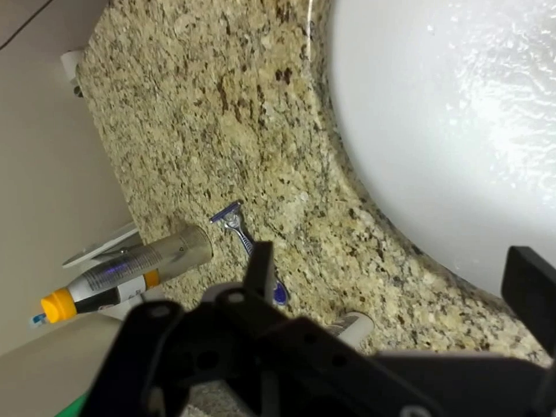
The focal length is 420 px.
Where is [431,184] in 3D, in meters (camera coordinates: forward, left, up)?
(0.332, -0.123, 0.019)

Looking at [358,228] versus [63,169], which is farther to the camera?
[63,169]

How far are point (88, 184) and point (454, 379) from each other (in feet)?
6.000

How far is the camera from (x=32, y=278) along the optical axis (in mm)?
1636

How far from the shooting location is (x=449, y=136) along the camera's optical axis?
1.020 ft

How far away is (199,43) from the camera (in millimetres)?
436

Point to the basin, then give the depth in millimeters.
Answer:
(406, 145), 335 millimeters

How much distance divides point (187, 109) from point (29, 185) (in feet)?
4.503

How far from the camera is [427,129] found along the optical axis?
1.059ft

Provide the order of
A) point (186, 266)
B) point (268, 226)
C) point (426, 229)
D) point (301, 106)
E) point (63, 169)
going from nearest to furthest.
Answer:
point (426, 229), point (301, 106), point (268, 226), point (186, 266), point (63, 169)

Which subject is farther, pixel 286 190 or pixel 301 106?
pixel 286 190

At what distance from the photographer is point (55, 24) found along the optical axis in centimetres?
166.7

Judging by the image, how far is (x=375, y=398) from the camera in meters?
0.071

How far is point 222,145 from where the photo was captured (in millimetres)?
463

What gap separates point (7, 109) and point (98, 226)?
1.672 ft

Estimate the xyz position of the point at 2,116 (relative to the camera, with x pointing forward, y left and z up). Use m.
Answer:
(1.568, 0.955, 0.322)

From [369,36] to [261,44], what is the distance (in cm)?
9.7

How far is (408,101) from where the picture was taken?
32.5 centimetres
